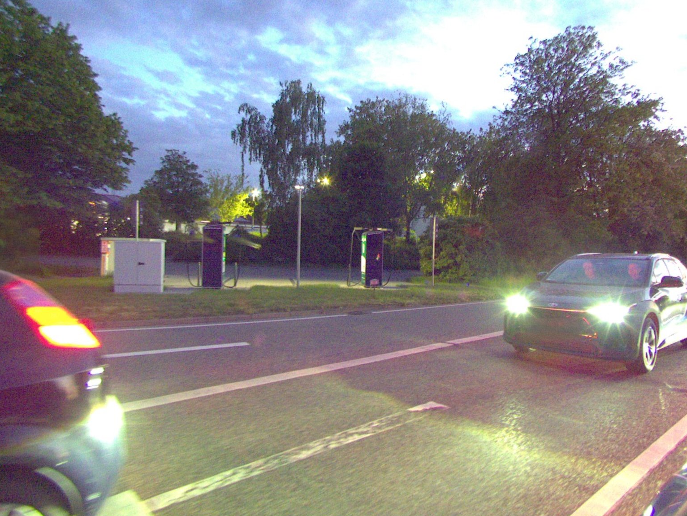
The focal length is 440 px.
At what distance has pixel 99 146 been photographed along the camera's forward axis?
19.5 meters

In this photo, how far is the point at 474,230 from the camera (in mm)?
24935

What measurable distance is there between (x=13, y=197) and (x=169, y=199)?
27.6m

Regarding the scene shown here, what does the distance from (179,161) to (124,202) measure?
13.9 meters

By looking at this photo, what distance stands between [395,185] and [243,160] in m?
12.3

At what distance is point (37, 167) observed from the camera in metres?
20.3

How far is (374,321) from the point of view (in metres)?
10.1

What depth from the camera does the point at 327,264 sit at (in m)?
34.7

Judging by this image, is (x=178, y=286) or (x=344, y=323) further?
(x=178, y=286)

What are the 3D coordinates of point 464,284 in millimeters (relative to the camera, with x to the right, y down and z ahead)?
(5717, 1194, 21143)

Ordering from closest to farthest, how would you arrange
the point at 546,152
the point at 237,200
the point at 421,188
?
the point at 546,152 → the point at 421,188 → the point at 237,200

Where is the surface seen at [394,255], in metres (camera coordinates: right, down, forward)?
(4.50, -0.17, 39.92)

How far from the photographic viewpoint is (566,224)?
29779 mm

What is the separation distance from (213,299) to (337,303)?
3.50 m

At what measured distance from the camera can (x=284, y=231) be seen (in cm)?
3439

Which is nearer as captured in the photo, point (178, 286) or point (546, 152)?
point (178, 286)

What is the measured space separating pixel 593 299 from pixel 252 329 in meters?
5.91

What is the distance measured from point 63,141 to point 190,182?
2682cm

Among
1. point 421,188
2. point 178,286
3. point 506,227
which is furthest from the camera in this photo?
point 421,188

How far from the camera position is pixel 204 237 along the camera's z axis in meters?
15.5

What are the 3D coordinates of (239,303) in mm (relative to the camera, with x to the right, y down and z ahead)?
(-2709, 1145, 11454)

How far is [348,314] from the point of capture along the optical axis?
11.0m

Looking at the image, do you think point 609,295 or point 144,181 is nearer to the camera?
point 609,295
